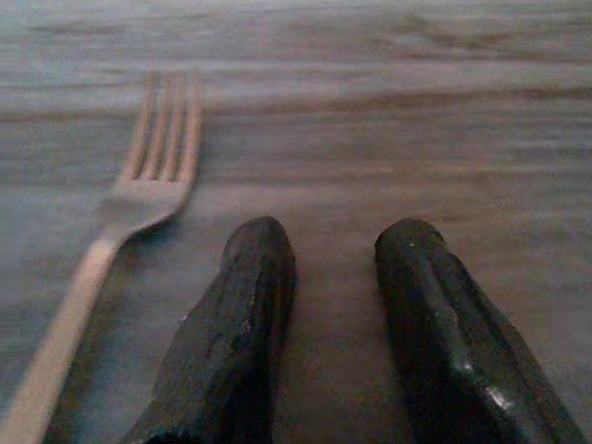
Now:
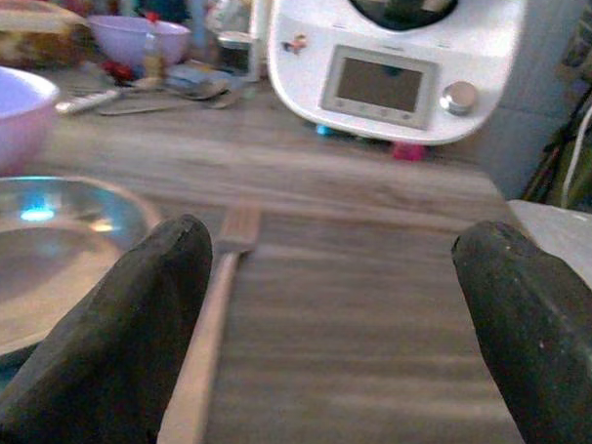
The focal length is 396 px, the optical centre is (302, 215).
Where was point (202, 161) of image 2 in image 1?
[83, 25]
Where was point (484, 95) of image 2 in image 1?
out of view
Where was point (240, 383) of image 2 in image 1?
out of view
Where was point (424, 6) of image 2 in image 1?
out of view
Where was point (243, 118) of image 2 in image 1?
out of view
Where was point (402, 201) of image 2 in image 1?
[449, 42]
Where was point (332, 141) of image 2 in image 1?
out of view
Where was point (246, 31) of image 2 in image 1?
out of view
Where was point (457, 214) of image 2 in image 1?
[559, 51]
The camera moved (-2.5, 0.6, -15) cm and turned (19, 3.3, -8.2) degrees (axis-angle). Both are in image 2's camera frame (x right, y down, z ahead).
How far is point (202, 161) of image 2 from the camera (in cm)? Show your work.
Match in image 1: (83, 25)
Lens distortion: small
With the camera's turn undone = (83, 25) rotated by (-19, -3.3, 8.2) degrees = (96, 138)
Shift in x = 96 - 202 = -106 px
Pixels from centre = 96 - 302 = -206 px
Depth = (focal length × move right - pixels from centre × move ahead) / shift = (396 × (-2.5) - (-206) × (-15)) / (-106) = (-990 - 3090) / (-106) = -4080 / (-106) = 38.5 cm
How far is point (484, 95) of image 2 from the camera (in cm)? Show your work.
Match in image 1: out of view, so can't triangulate
Depth ≈ 45.5 cm
